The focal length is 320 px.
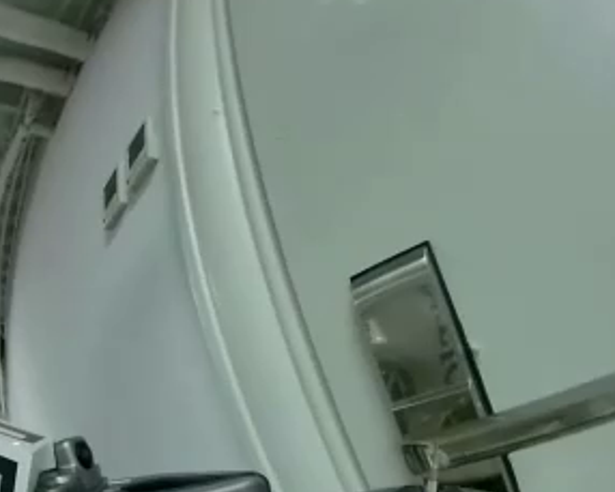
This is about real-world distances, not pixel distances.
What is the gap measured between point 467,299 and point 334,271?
0.357ft

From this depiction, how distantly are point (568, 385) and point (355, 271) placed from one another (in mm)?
173

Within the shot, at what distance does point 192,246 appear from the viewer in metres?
0.355

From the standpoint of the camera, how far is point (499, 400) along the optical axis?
6.44 inches

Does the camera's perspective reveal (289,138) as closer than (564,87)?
No

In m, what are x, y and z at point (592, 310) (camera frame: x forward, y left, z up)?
(0.138, -0.163, -0.029)

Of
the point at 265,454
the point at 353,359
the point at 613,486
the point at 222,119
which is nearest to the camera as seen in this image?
the point at 613,486

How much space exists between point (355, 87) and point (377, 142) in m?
0.060

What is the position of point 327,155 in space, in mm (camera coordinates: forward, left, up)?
(282, -15, 74)

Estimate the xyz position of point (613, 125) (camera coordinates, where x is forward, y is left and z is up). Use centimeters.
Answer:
(14.5, -17.5, 9.1)

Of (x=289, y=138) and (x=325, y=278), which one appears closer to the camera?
(x=325, y=278)

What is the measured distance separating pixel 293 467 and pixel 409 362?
0.161m

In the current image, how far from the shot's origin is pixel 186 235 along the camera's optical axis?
36.3 cm

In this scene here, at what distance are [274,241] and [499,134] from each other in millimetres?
206

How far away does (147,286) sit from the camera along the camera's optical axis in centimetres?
47.6

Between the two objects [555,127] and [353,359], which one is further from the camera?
[353,359]

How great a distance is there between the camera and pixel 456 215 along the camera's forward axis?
20.4 cm

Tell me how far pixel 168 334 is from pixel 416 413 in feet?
1.140

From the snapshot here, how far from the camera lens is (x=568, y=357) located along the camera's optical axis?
14.2 centimetres

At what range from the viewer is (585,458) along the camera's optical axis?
11.9 cm

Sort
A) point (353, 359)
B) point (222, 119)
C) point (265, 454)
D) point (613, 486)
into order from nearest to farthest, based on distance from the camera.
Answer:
point (613, 486), point (353, 359), point (265, 454), point (222, 119)

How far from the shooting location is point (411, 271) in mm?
211

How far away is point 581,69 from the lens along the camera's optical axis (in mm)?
162
